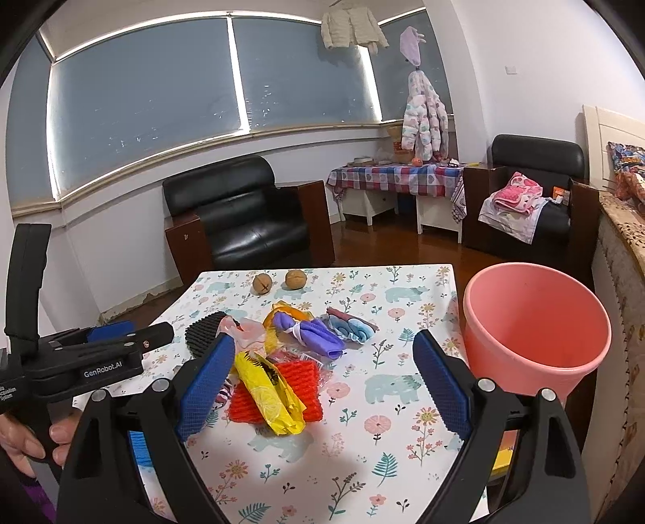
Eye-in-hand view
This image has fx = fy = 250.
Question: Depth of the spot at 269,381 minus depth of the spot at 169,404?
Answer: 13.0 centimetres.

Question: the depth at the spot at 400,283?
Answer: 38.4 centimetres.

Question: Depth estimate for the yellow plastic bag @ 268,393, please.
Answer: 18.0 centimetres.

Question: Along the camera's optical axis, how much farther is the spot at 337,149 than the spot at 281,196?
Answer: 79.2 centimetres.

Question: What's the depth to the spot at 245,190?
Answer: 162.7 centimetres.

Question: In three-dimensional space, how far apart are the spot at 169,404 and the spot at 269,381?
Answer: 14.0 centimetres.

